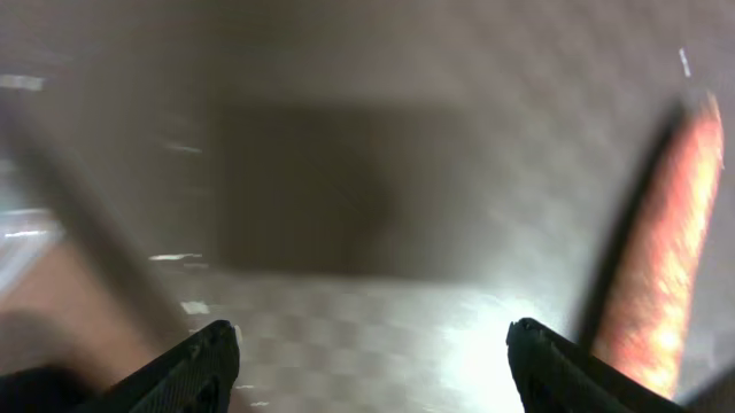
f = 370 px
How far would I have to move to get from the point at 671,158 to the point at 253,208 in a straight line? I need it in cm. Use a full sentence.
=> In the real scene, the point at 671,158 and the point at 253,208 are separated by 17.9 centimetres, point to point.
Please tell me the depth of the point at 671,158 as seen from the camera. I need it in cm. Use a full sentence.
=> Looking through the camera, the point at 671,158 is about 15.1 centimetres away.
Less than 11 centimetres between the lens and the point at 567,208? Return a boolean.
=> false
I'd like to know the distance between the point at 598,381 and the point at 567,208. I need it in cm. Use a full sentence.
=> The distance from the point at 598,381 to the point at 567,208 is 10.6 centimetres.
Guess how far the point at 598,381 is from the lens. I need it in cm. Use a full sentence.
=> The distance between the lens and the point at 598,381 is 6.5 centimetres.
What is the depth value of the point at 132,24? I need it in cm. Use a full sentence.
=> From the lens, the point at 132,24 is about 17.2 centimetres away.
